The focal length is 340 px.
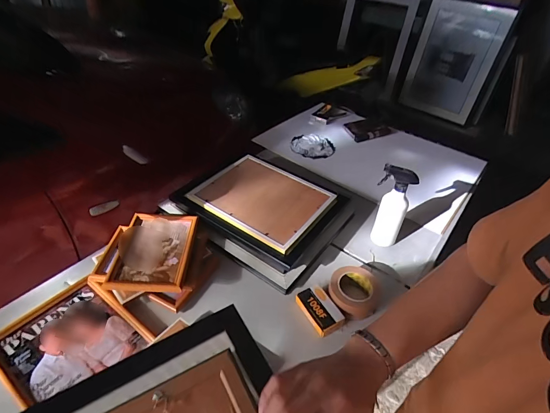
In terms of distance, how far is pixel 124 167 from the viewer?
1.300 metres

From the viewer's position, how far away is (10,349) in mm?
666

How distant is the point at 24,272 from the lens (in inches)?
48.49

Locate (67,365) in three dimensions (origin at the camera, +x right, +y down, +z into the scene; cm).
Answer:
(-40.0, 30.6, 65.6)

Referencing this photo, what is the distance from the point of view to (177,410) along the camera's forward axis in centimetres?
35.8

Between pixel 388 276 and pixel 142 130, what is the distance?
0.973 meters

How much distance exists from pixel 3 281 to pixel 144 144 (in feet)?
2.264

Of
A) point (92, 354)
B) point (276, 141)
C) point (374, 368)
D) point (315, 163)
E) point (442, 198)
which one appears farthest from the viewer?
point (276, 141)

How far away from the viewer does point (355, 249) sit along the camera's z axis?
3.067ft

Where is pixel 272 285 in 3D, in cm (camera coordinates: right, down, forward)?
(-0.6, 19.1, 82.9)

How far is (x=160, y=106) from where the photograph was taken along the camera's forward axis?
1.171 meters

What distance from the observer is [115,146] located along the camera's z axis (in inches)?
54.96

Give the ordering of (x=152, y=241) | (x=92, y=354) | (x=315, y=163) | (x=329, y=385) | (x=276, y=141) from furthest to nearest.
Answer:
(x=276, y=141) > (x=315, y=163) > (x=152, y=241) > (x=92, y=354) > (x=329, y=385)

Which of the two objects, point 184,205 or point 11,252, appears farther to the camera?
point 11,252

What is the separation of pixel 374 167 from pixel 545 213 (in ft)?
3.457

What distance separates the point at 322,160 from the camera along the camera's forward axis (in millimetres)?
1295

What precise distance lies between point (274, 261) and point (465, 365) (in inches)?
20.51

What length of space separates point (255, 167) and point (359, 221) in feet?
1.161

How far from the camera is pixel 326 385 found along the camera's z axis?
318 millimetres

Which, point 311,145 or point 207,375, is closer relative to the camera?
point 207,375

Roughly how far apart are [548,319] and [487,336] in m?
0.078

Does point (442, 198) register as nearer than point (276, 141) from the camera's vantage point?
Yes

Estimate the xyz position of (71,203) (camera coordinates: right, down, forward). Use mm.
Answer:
(-658, -9, 1104)
